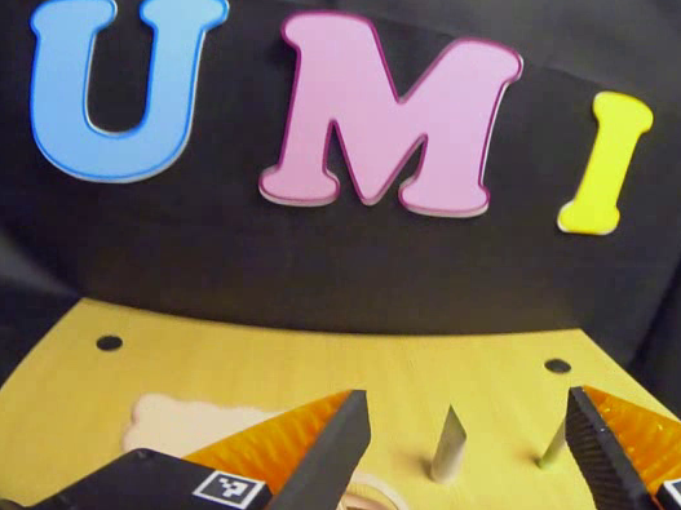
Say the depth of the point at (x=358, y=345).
75.6 cm
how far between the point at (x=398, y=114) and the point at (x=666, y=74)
54.0 cm
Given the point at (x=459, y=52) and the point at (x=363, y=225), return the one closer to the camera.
the point at (x=459, y=52)
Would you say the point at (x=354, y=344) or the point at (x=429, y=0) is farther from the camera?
the point at (x=354, y=344)
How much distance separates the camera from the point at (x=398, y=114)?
55.3 cm
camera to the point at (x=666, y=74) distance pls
52.3 cm
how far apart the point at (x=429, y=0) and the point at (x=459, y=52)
10.0 cm
